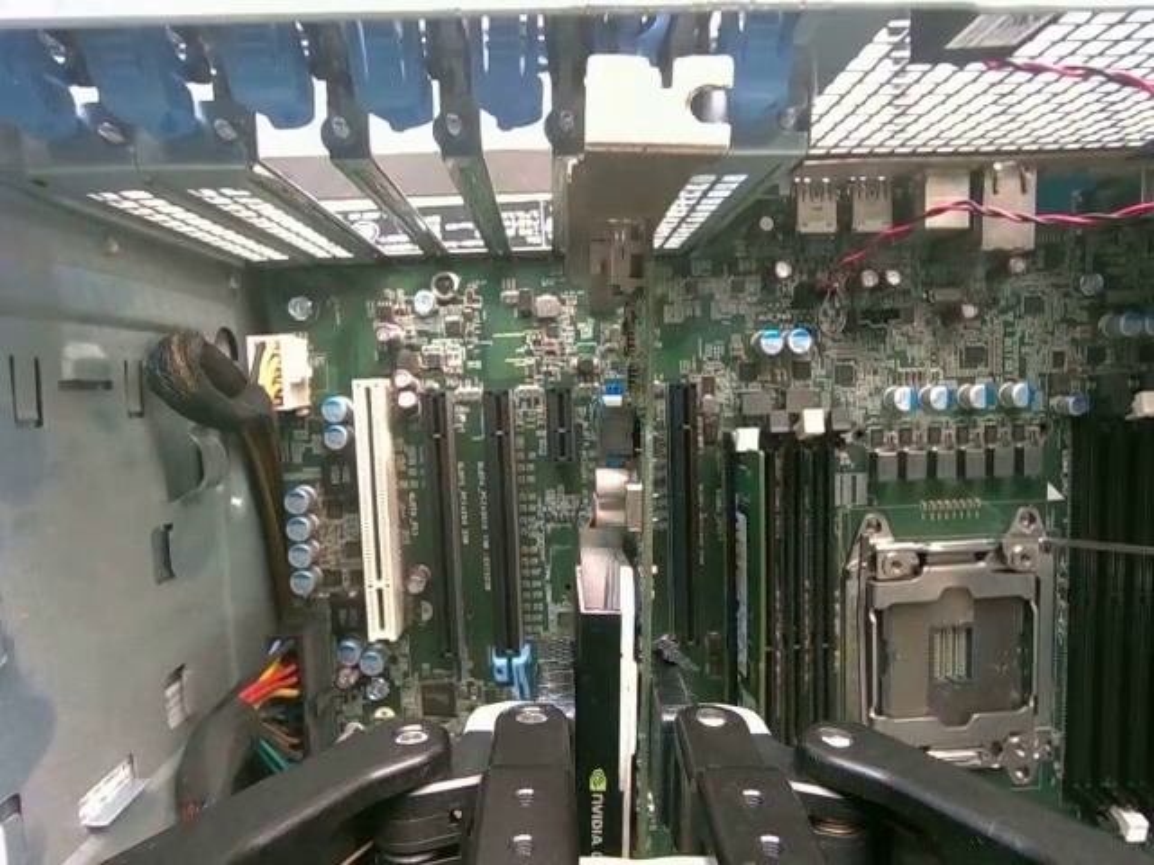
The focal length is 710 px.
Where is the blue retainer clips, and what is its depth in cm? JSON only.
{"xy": [390, 62], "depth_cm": 11.2}
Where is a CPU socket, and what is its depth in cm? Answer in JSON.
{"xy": [945, 642], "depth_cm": 25.0}
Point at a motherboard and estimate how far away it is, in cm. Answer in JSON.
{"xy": [866, 359], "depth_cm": 24.3}
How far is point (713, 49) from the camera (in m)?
0.119
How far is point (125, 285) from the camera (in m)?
0.169
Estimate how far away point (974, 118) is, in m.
0.174
